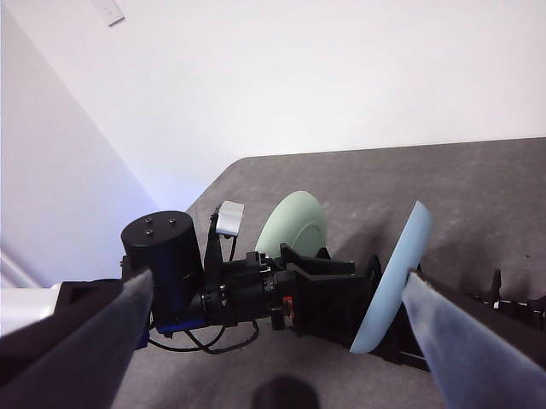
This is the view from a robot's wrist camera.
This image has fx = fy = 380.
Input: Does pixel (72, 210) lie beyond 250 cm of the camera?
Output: No.
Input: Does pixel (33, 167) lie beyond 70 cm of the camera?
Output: Yes.
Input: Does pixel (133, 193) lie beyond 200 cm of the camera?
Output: No.
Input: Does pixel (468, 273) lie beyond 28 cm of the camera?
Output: Yes.
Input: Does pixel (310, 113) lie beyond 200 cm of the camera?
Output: No.
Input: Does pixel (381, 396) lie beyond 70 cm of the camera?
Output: No.
